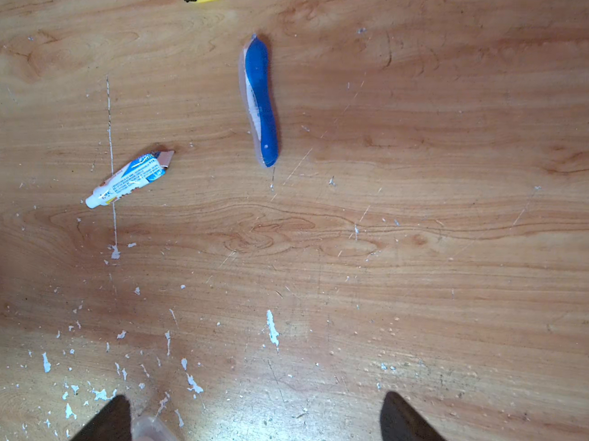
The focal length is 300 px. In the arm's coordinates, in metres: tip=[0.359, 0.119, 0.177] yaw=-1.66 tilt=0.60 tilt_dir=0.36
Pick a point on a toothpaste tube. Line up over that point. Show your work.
Toothpaste tube: at (144, 169)
Going straight down, the gripper lands at: (314, 317)
Gap right in the image ≈ -0.154 m
Gap up in the image ≈ 0.122 m
Image right, in the arm's axes = (cos(yaw), sin(yaw)) = (cos(-1.66), sin(-1.66)) = (-0.089, -0.996)
Image up, in the arm's axes = (-sin(yaw), cos(yaw)) = (0.996, -0.089)
Move = gap right × image right + gap up × image up = -0.154 × (-0.089, -0.996) + 0.122 × (0.996, -0.089) = (0.135, 0.143) m
Goal = tip + move = (0.359, 0.119) + (0.135, 0.143) = (0.494, 0.262) m
Distance to move = √(0.135² + 0.143²) = 0.197 m
Already lined up (within 0.02 m)? 0.197 ≥ 0.02, so no
